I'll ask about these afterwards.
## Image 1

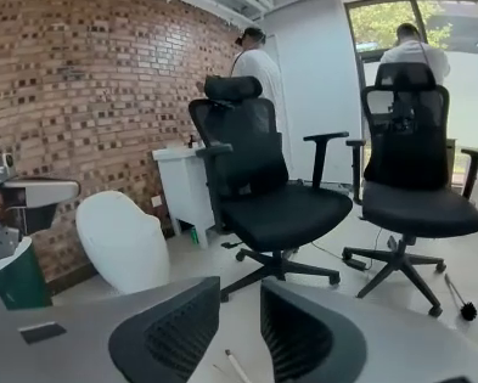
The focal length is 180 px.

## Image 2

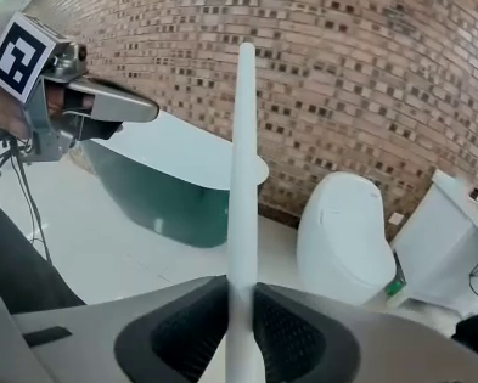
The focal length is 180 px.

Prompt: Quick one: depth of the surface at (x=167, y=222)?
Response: 1.02 meters

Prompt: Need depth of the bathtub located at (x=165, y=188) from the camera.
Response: 0.85 meters

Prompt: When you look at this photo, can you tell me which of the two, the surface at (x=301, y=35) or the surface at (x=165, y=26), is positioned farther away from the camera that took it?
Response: the surface at (x=165, y=26)

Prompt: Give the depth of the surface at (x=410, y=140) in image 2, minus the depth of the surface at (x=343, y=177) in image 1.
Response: -1.49 meters

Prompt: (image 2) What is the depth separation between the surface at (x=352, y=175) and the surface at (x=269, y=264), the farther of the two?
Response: 0.17 meters

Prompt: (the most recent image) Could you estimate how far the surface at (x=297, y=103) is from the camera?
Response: 1.03 meters

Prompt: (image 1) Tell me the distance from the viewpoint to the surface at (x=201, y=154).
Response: 0.56 meters

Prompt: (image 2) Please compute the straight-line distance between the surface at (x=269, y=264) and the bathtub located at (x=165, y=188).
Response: 0.78 meters

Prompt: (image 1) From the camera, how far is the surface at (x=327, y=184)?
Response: 2.45 meters

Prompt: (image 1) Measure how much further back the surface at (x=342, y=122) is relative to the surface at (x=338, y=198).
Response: 1.37 meters

